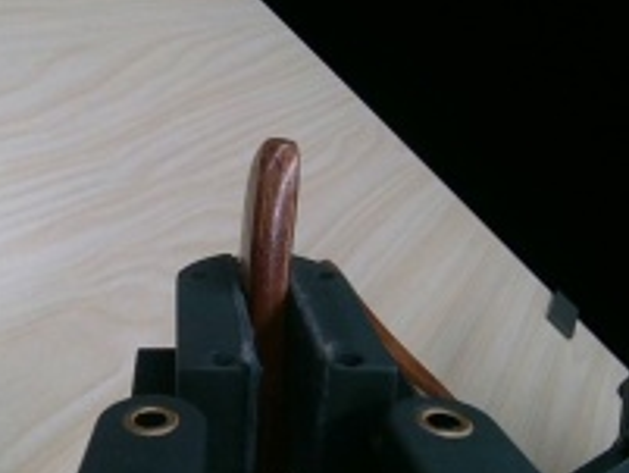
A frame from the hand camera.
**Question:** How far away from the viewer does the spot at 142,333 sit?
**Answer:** 240 millimeters

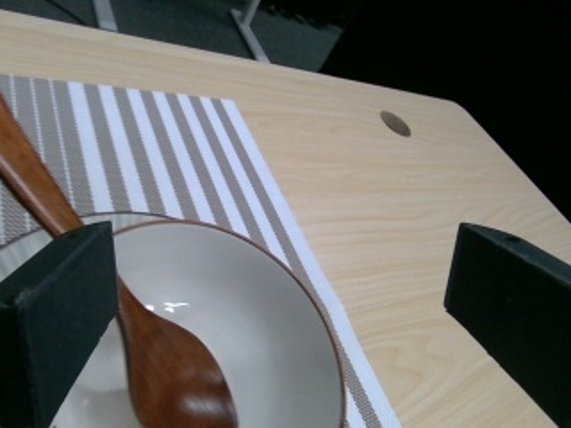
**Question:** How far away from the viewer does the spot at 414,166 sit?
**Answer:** 479 millimeters

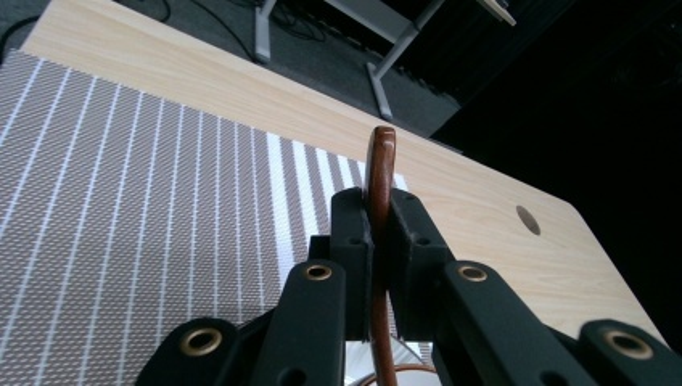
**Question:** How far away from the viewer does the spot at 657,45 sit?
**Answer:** 1251 millimeters

